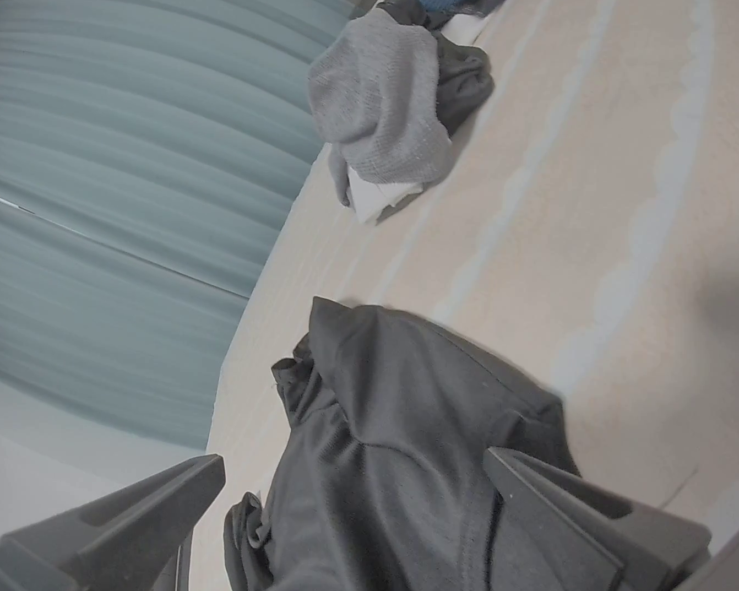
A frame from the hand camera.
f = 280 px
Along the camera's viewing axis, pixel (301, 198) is 0.9 m out.
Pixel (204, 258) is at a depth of 1.3 m.
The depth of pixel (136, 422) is 1.7 m.
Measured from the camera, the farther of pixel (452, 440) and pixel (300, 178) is pixel (300, 178).
